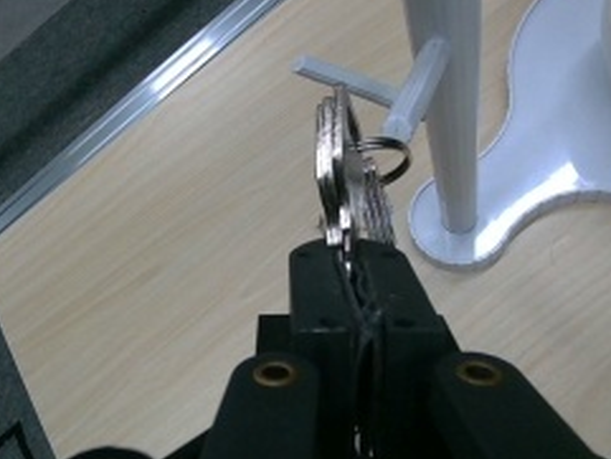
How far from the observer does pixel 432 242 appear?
324 mm

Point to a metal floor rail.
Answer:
(148, 87)

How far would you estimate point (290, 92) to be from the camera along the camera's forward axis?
40.2cm

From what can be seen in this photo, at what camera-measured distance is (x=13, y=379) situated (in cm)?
111.7

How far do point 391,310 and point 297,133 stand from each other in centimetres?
31.6

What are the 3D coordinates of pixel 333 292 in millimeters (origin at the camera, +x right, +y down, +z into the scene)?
(5, 11, 92)

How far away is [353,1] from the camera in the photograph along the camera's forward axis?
413mm

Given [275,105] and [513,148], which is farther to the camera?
[275,105]

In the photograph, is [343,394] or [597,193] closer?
[343,394]

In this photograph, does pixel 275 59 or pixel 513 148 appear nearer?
pixel 513 148

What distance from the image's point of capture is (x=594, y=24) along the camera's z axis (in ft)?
1.12

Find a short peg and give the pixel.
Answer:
(417, 84)

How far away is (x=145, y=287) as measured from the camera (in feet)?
1.25

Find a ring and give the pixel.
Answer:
(391, 161)

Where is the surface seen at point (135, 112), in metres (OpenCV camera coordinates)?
(-0.381, -0.261, 1.238)

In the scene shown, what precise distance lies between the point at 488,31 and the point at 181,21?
3.574 feet

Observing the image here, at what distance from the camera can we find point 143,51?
51.84 inches

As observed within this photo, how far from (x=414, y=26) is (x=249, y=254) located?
23.8 cm

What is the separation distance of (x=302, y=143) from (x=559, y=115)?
0.533 feet

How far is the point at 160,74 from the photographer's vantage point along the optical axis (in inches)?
49.50
